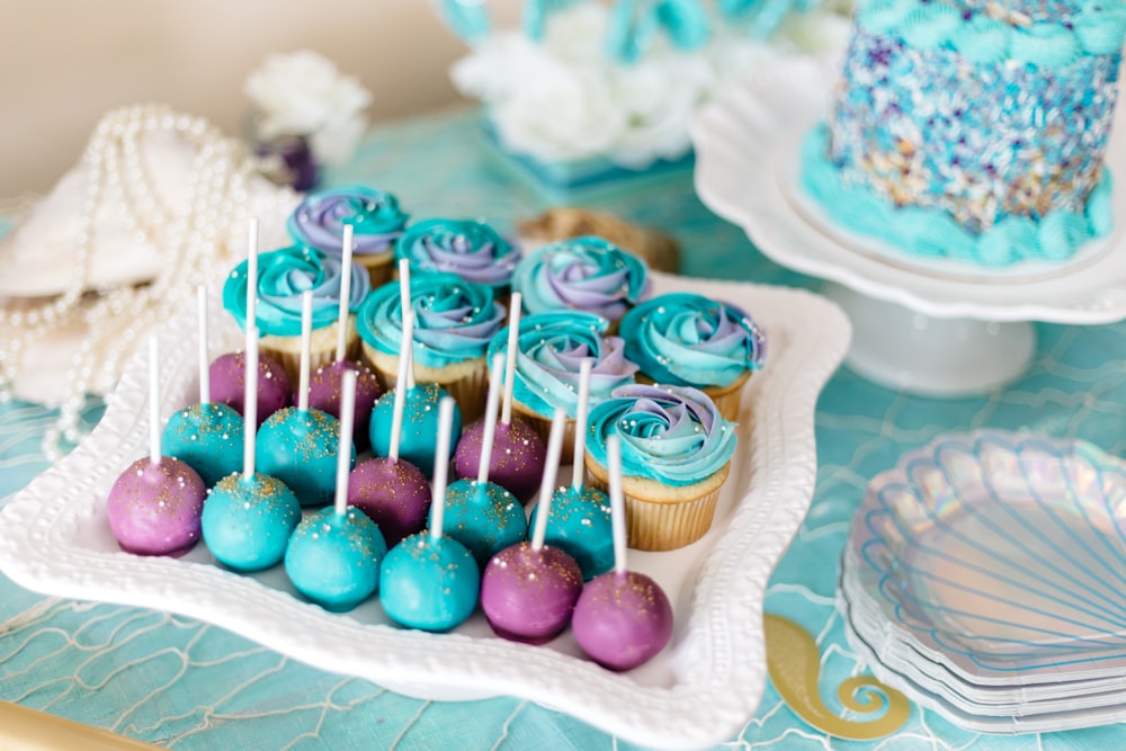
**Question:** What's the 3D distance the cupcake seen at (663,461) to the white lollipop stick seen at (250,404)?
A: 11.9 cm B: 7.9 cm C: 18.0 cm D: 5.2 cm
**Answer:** C

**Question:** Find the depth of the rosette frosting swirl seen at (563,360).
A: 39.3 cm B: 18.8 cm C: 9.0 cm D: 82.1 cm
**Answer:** D

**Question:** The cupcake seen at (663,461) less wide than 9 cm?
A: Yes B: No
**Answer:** A

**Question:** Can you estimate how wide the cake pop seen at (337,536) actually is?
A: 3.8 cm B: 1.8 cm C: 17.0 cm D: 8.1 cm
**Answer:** A

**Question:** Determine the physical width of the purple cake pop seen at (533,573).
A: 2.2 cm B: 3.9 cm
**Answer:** B

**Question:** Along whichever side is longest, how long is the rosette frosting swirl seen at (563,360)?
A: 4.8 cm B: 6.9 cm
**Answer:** B

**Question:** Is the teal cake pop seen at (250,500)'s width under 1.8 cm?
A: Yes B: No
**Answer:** B

